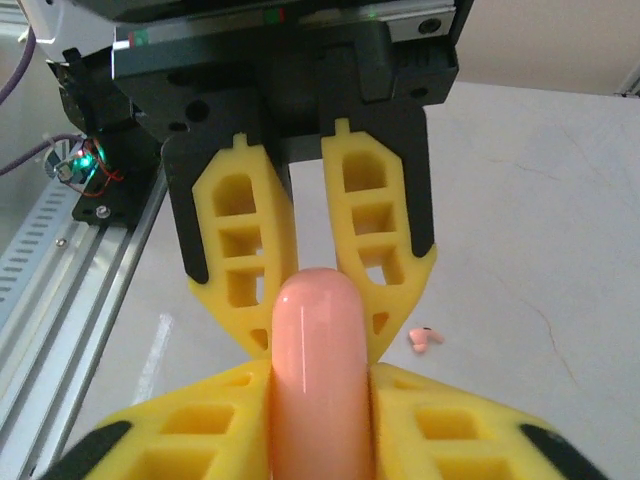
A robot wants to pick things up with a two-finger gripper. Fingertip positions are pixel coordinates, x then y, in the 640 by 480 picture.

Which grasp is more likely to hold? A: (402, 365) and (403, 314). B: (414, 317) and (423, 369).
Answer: B

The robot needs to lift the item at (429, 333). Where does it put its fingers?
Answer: [[420, 316], [420, 368]]

